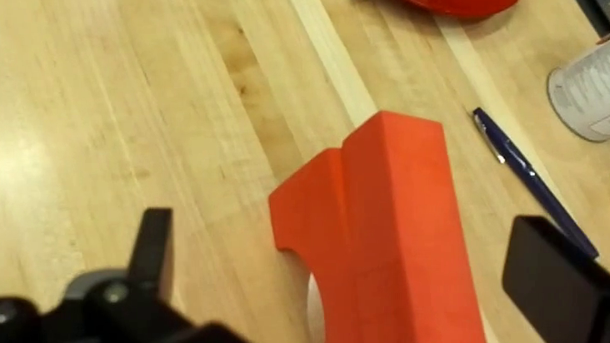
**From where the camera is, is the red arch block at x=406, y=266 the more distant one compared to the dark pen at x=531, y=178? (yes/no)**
no

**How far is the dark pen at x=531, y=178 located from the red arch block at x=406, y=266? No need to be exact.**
10 inches

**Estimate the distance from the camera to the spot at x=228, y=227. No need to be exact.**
14 inches

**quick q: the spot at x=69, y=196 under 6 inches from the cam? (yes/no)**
no

